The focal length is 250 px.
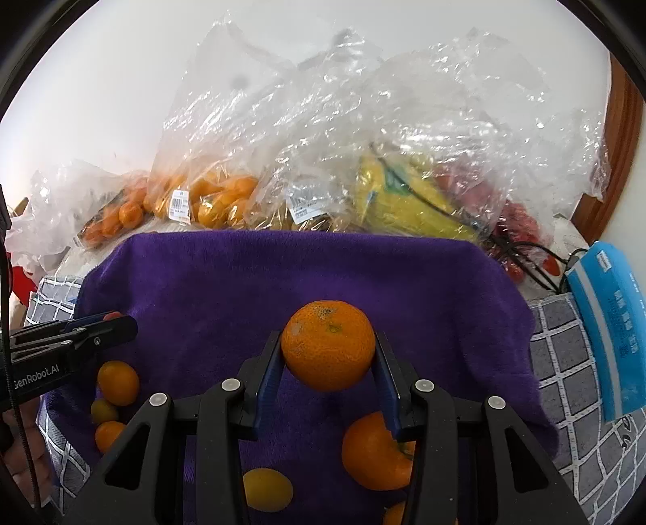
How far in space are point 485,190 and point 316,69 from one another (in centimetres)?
20.3

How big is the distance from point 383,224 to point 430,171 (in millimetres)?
62

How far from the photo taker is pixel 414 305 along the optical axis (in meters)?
0.172

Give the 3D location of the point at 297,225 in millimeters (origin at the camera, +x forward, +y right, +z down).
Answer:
(215, -27, -44)

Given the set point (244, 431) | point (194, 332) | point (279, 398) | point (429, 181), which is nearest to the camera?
point (244, 431)

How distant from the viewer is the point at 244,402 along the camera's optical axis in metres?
0.070

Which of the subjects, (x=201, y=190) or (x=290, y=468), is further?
(x=201, y=190)

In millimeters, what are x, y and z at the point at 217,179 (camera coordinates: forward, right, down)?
(247, -124, -107)

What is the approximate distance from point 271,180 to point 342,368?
0.198 metres

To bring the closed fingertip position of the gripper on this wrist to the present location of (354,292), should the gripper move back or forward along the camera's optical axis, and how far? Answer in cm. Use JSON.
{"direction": "forward", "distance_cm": 5.3}

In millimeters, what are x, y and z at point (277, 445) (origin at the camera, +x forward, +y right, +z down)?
(117, -29, 98)

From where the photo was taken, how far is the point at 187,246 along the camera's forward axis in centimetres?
19.5

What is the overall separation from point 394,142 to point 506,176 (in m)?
0.102

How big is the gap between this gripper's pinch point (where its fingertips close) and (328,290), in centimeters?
6.0

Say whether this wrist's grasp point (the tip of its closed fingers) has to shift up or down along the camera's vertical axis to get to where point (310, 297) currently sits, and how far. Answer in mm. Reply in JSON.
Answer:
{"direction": "up", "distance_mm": 21}

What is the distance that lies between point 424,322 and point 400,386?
3.86 inches

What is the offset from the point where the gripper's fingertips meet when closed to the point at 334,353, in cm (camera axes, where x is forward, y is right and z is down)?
(-3.6, 0.1, -0.6)

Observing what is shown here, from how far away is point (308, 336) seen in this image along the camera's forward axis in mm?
97

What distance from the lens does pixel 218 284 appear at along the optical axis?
0.639 ft

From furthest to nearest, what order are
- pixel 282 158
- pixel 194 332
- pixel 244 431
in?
pixel 282 158
pixel 194 332
pixel 244 431

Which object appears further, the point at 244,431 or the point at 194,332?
the point at 194,332

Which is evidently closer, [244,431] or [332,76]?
[244,431]

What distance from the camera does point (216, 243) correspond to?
7.55 inches

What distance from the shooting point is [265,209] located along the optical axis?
22.4 cm

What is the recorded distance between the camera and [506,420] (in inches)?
2.06

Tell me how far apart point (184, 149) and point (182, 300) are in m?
0.179

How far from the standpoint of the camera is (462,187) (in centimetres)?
17.8
